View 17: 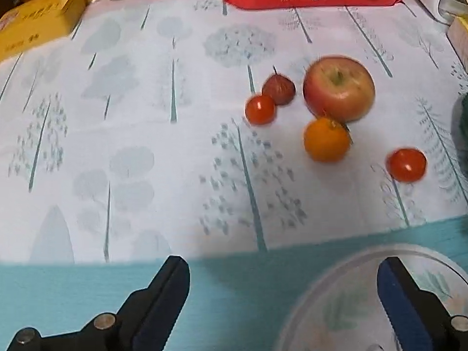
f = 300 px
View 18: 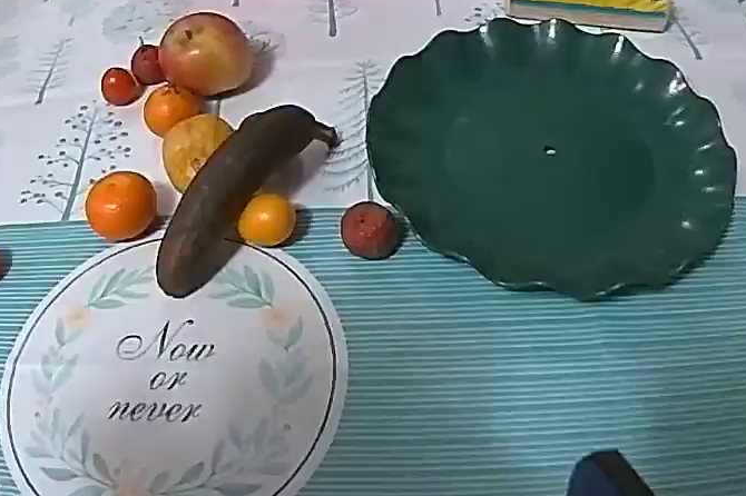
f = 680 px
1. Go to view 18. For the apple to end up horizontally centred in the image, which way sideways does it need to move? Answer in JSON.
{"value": "right"}
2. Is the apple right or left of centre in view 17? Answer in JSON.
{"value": "right"}
